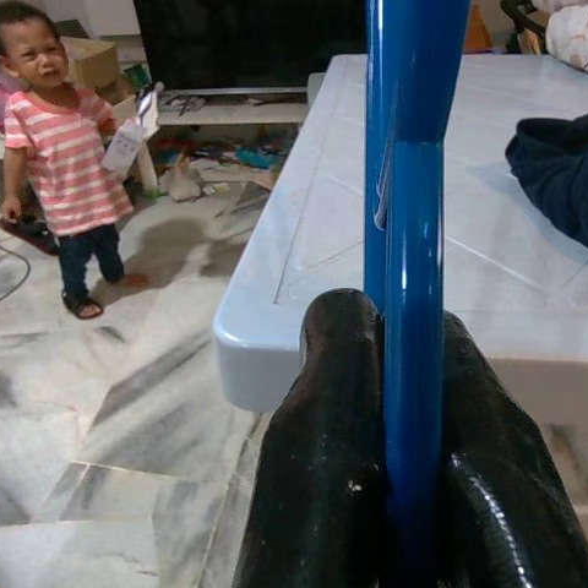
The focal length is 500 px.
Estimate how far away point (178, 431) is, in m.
1.052
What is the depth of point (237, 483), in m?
0.960
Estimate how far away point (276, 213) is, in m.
0.332
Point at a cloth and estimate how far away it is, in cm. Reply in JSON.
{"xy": [82, 196], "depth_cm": 123.3}
